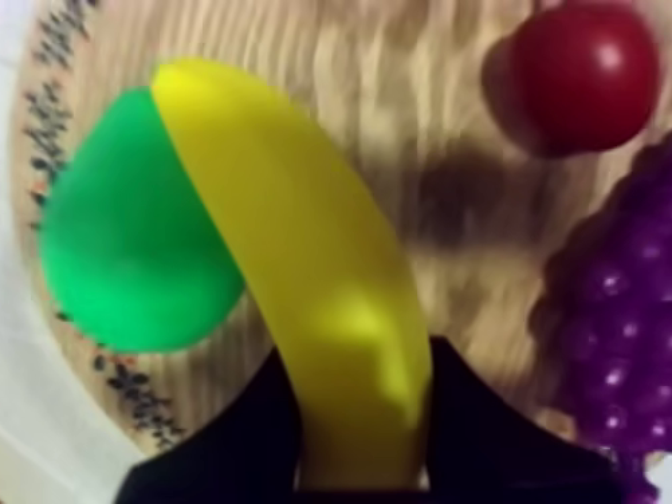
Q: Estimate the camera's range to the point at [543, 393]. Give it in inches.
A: 7.7 in or so.
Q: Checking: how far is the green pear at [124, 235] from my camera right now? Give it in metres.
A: Its depth is about 0.133 m.
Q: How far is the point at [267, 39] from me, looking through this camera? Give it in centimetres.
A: 17.4 cm.
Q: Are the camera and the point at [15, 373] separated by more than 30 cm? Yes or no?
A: No.
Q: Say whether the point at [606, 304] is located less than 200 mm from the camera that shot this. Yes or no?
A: Yes.
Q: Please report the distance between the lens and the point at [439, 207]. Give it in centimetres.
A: 18.4 cm or so.
